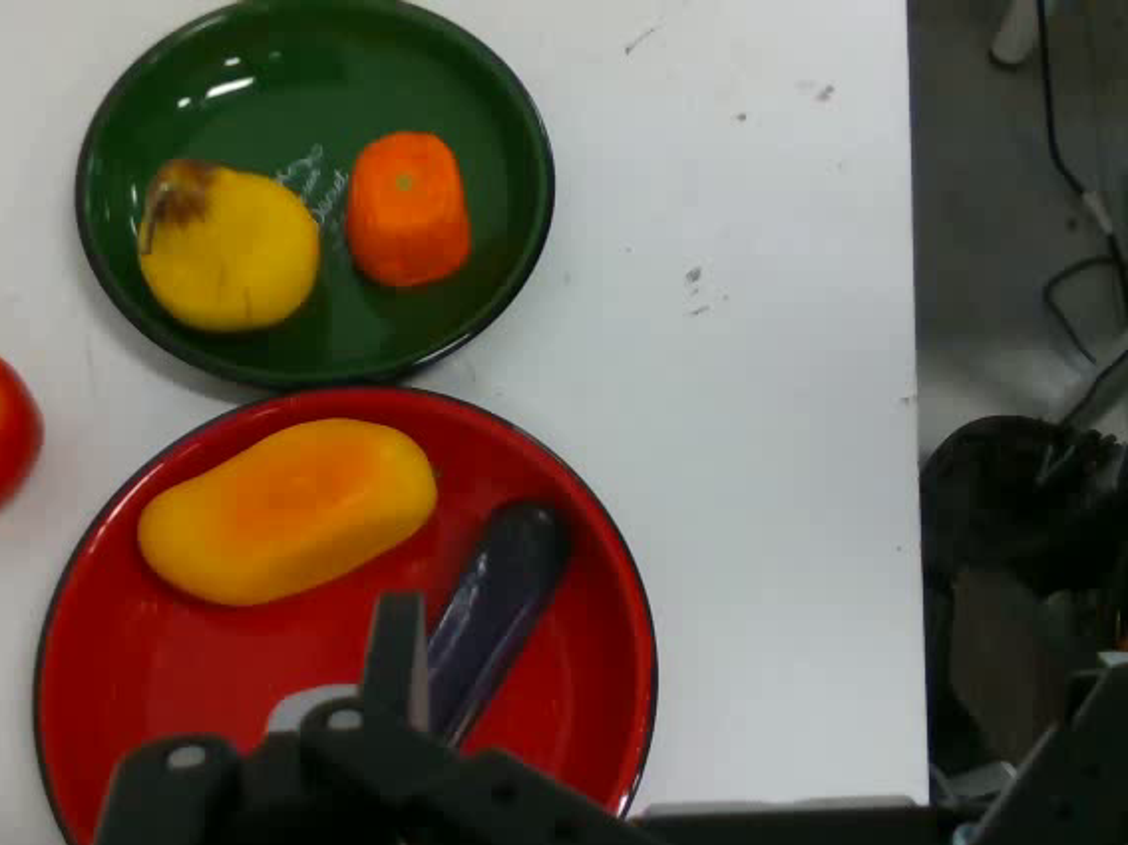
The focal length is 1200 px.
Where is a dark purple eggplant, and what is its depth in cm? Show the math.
Location: (516, 567)
Endpoints: (450, 601), (525, 638)
Apparent size = √((525 - 450)² + (638 - 601)²) = 84 px
Actual size ≈ 3.3 cm
Depth = focal length × actual size / apparent size = 1200 × 3.3 / 84 = 47.1 cm
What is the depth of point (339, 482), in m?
0.48
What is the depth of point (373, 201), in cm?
52.8
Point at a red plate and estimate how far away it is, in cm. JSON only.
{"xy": [140, 661], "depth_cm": 49.8}
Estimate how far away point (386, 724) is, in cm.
13.4
